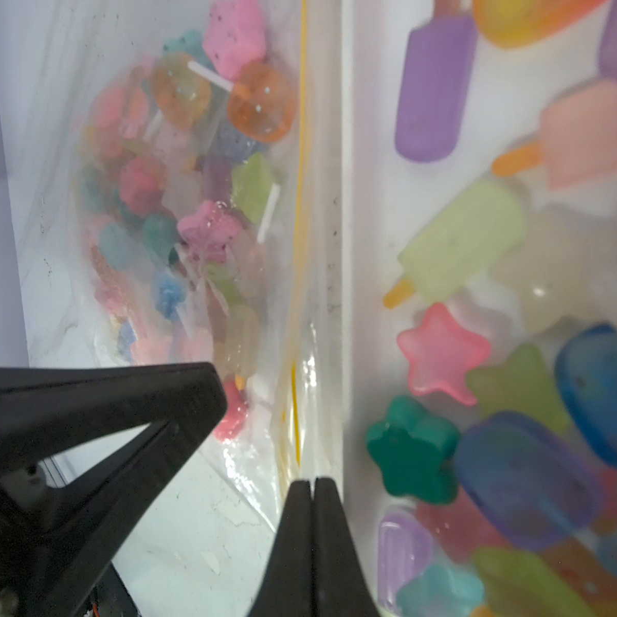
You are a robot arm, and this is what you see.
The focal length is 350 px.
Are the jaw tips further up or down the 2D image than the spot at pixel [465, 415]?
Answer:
In the 2D image, the jaw tips appear further down.
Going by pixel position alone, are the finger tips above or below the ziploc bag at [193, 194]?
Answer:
The finger tips appear below the ziploc bag at [193, 194] in the photo.
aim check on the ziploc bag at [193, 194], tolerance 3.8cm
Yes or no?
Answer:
No
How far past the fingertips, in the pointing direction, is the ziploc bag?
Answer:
The forward offset of the ziploc bag from the gripper's fingertips along the approach axis is 8.2cm.
